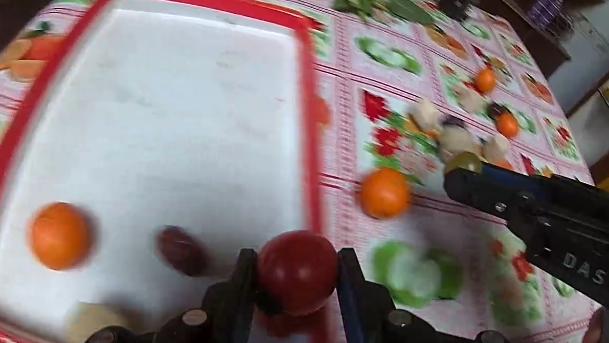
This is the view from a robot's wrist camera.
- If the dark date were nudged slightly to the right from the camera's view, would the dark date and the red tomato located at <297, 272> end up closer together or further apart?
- closer together
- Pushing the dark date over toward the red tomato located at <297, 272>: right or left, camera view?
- right
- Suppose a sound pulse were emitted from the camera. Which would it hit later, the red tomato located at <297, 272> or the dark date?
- the dark date
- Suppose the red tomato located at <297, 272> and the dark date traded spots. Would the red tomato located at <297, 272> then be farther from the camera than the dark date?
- yes
